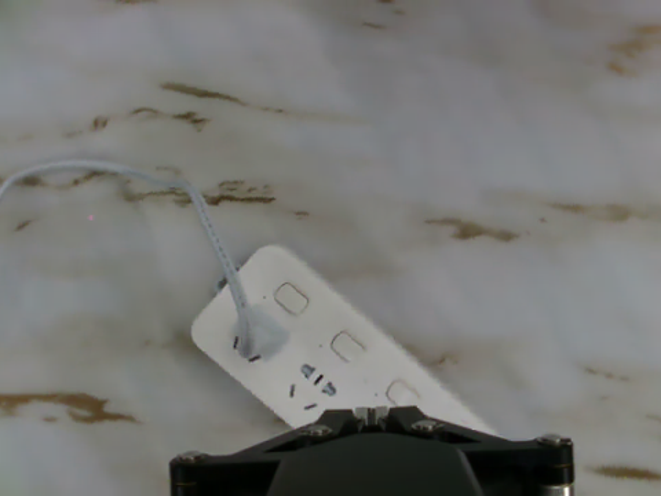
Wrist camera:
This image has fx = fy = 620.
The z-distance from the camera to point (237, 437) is 38.9 centimeters.
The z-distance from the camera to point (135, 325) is 39.0 centimeters.
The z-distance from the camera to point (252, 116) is 38.3 centimeters.
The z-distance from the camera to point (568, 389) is 37.8 centimeters.
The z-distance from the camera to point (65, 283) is 39.1 centimeters.
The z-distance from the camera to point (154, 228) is 38.8 centimeters.
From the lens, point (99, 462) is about 39.3 centimeters away.
